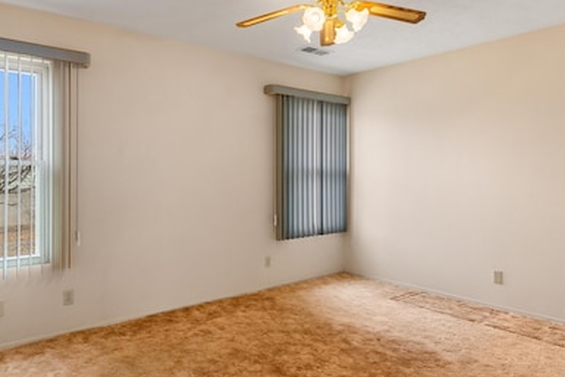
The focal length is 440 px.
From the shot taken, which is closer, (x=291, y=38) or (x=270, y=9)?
(x=270, y=9)

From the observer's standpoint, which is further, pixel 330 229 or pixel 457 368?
pixel 330 229

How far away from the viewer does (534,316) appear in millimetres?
3971

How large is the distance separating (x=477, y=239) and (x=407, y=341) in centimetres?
148

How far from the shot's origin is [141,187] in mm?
4043

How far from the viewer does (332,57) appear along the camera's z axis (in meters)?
4.77

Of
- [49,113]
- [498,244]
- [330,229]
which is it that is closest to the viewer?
[49,113]

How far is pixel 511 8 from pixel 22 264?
4.21 metres

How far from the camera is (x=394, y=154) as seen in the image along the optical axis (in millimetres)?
5109

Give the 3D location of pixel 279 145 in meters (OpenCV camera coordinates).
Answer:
(-0.03, -0.48, 4.94)

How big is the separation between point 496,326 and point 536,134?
5.64 ft

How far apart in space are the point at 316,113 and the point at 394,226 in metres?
1.61

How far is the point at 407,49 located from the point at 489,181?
5.05ft

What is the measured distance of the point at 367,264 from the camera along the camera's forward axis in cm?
547

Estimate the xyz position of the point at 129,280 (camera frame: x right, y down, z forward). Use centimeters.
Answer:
(-135, 81, 400)

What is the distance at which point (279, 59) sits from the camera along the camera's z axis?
4.87 metres

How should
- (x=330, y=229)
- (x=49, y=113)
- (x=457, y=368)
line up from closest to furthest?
1. (x=457, y=368)
2. (x=49, y=113)
3. (x=330, y=229)

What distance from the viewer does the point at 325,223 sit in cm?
540

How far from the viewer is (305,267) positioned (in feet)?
17.5

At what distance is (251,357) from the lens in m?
3.18

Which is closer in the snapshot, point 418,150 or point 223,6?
point 223,6

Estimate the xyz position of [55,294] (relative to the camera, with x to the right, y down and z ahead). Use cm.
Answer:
(-180, 83, 360)

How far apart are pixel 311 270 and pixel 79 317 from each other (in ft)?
8.58
